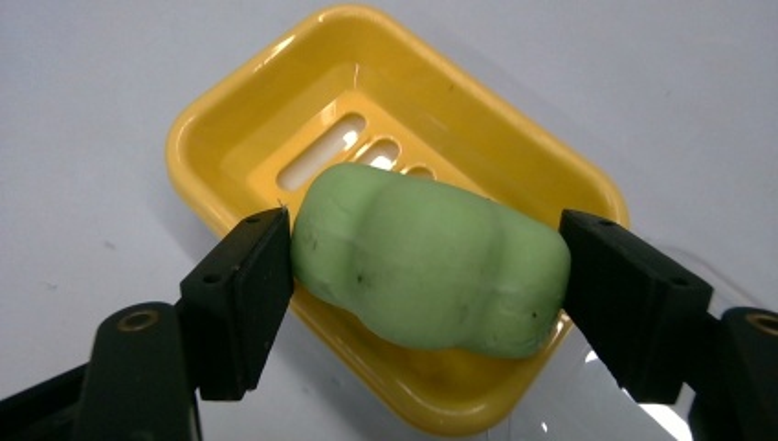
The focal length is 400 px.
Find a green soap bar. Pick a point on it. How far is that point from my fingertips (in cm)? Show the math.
Where the fingertips would meet: pixel (419, 243), depth ≈ 11.2 cm
Green soap bar: pixel (446, 269), depth ≈ 6.8 cm
Forward = object depth - fingertip depth = 6.8 - 11.2 = -4.4 cm
Right of the fingertips ≈ 0.1 cm
Down from the fingertips ≈ 0.2 cm
Straight-line distance = sqrt(forward^2 + right^2 + down^2) = sqrt((-4.4)^2 + 0.1^2 + 0.2^2) = 4.4 cm
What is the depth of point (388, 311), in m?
0.083
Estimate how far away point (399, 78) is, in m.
0.151
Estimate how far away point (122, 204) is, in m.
0.152
